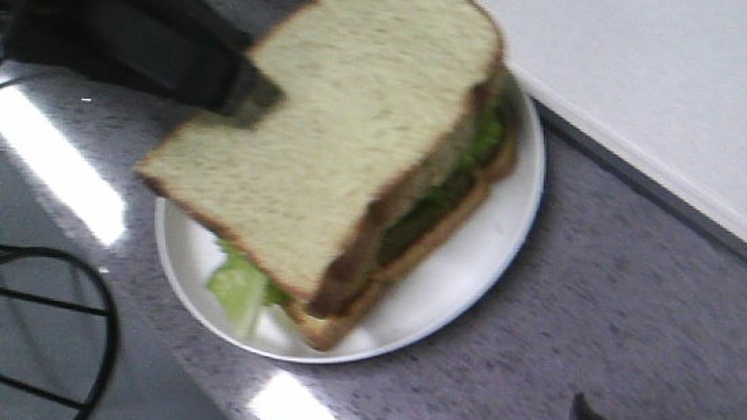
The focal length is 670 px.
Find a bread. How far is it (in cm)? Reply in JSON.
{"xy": [387, 67], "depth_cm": 27.5}
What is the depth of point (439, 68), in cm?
26.6
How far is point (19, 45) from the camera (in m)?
0.25
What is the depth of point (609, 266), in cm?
29.7
